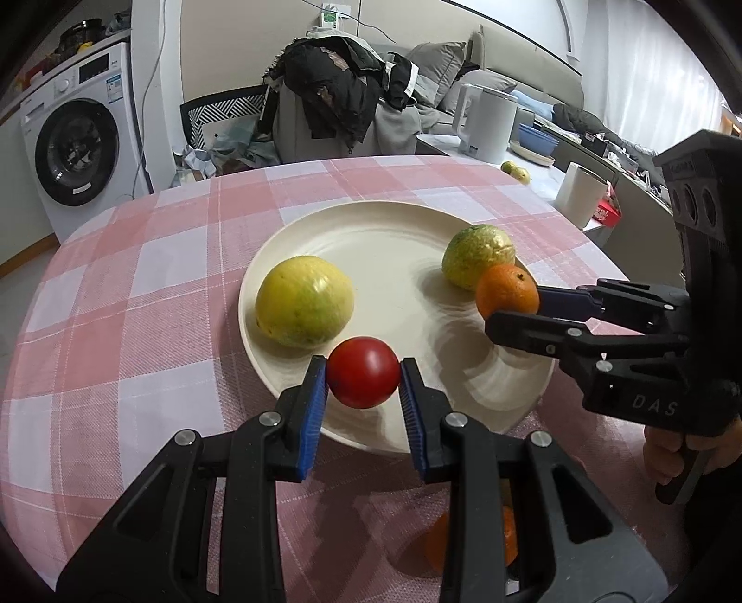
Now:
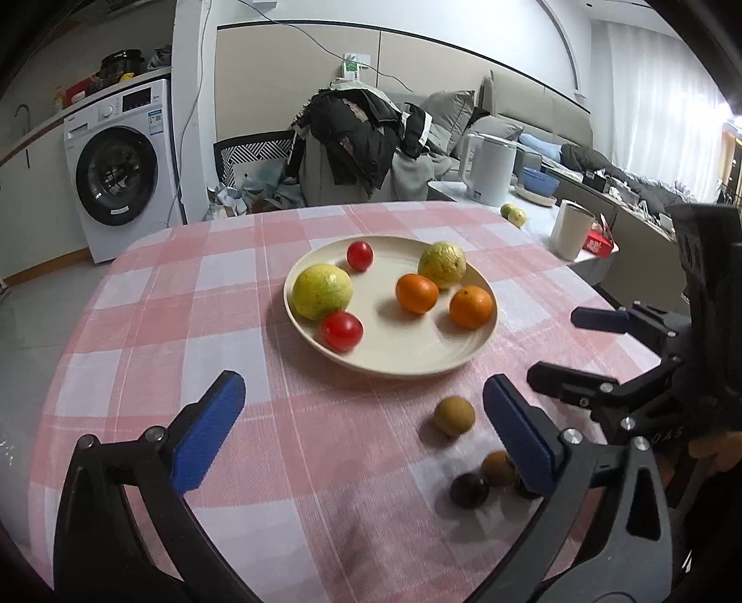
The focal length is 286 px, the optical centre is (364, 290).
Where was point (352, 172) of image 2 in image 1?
[331, 124]
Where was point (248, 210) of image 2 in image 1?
[218, 172]
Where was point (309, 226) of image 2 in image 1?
[279, 189]
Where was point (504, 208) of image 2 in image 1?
[505, 165]
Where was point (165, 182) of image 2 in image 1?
[128, 151]
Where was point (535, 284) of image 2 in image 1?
[568, 266]
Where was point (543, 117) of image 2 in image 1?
[533, 75]
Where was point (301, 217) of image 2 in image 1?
[269, 178]
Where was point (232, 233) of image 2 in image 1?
[181, 207]
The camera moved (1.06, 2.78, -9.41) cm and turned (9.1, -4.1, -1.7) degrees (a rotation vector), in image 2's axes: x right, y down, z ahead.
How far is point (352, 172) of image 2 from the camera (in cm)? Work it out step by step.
Same point in image 1: (331, 124)
Lens distortion: too large to triangulate
Estimated depth ~ 104.1 cm
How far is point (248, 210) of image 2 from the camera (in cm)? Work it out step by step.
Same point in image 1: (218, 172)
Lens distortion: too large to triangulate
Estimated depth ~ 130.5 cm
